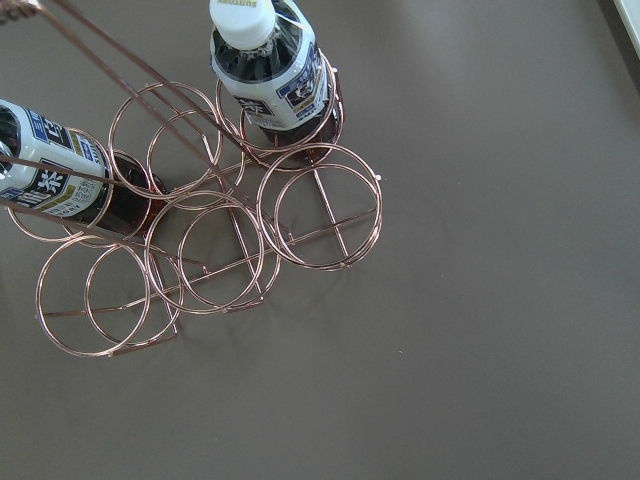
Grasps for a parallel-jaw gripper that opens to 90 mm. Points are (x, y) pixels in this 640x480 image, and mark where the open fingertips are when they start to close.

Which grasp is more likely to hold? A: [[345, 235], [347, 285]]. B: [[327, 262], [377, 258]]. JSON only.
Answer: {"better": "A", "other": "finger_hits_object"}

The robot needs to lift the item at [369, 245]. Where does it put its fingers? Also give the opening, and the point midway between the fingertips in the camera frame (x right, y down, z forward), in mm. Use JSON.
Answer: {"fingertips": [[344, 244], [362, 272]], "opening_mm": 30, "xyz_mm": [31, 15, 428]}

